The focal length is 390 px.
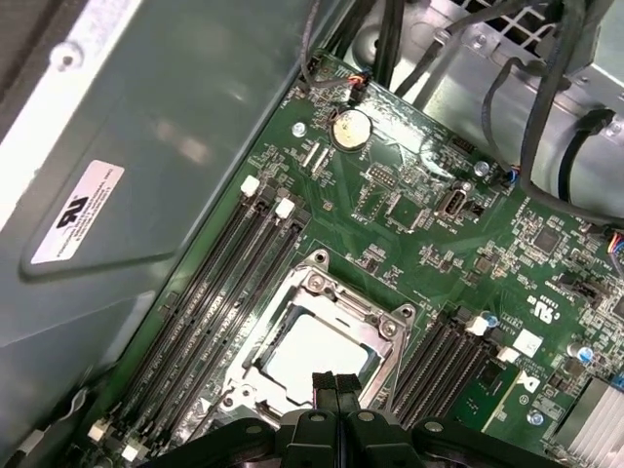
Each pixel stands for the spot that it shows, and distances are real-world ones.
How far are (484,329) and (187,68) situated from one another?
0.573ft

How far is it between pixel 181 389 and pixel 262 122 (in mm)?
151

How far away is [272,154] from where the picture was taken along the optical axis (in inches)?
8.21

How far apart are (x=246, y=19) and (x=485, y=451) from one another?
0.142 metres

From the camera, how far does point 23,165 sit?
0.197ft

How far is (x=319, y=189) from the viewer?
8.22 inches

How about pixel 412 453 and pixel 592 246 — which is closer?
pixel 412 453

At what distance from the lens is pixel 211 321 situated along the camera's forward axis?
0.674 feet

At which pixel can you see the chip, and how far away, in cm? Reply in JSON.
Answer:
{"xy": [317, 352], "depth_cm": 20.2}

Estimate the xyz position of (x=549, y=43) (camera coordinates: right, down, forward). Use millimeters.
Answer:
(96, -79, 155)

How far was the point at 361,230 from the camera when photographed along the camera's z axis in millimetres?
209

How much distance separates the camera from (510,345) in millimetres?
211

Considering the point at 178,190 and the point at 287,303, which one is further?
the point at 287,303

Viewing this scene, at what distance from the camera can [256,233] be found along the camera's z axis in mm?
204

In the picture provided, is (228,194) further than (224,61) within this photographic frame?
Yes

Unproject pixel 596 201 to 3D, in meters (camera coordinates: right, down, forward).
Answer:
(0.166, -0.022, 0.222)

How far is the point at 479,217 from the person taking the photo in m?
0.209

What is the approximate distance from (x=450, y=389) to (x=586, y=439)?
7.6 cm
